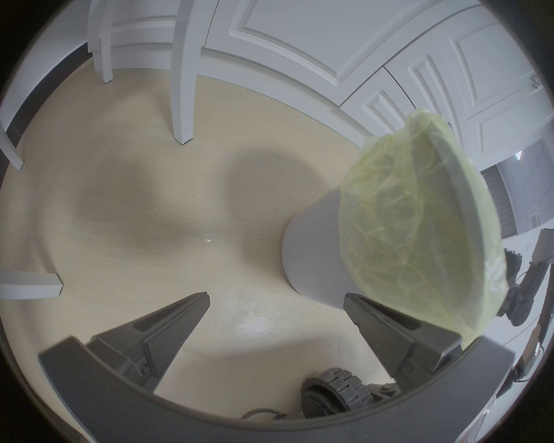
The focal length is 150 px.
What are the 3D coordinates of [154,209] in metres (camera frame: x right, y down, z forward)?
(-0.180, -0.019, 0.181)

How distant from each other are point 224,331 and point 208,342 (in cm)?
3.0

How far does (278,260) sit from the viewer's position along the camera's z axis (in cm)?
25.0

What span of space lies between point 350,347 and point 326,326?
0.118m

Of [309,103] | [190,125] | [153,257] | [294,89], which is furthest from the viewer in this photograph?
[309,103]

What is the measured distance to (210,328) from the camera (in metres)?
0.174

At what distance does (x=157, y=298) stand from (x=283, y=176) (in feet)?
0.998

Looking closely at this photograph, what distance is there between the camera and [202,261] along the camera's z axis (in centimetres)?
19.7

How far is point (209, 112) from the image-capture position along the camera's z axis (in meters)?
0.264

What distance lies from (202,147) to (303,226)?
0.227 metres

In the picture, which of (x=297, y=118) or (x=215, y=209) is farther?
(x=297, y=118)

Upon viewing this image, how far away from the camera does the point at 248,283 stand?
0.714 ft

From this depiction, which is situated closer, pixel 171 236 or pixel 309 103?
pixel 171 236

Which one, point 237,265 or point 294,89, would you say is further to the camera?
point 294,89

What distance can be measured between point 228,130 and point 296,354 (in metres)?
0.457

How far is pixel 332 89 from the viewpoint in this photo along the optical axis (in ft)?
1.037

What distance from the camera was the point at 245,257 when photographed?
227mm

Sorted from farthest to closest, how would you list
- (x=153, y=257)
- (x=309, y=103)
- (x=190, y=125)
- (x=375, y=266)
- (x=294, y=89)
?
(x=309, y=103)
(x=294, y=89)
(x=190, y=125)
(x=153, y=257)
(x=375, y=266)

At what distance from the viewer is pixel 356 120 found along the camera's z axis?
401 mm

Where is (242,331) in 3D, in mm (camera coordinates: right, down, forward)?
(-53, 165, 192)

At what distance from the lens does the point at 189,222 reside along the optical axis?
0.202 m

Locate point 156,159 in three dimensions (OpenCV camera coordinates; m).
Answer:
(-0.201, -0.105, 0.195)

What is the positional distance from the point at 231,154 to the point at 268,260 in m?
0.204
